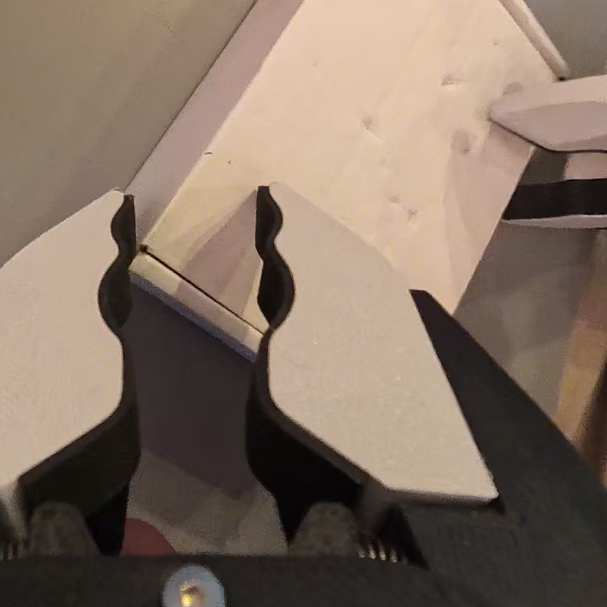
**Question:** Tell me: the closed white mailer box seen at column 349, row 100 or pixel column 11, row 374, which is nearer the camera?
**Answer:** pixel column 11, row 374

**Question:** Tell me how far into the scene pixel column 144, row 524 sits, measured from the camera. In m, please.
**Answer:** ~0.189 m

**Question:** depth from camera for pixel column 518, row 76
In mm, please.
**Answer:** ~195 mm

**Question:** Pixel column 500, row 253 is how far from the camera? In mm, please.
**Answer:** ~299 mm

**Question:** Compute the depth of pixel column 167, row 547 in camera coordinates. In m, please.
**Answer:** ~0.196 m

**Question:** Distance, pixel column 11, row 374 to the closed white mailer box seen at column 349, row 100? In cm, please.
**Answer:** ~12.1 cm

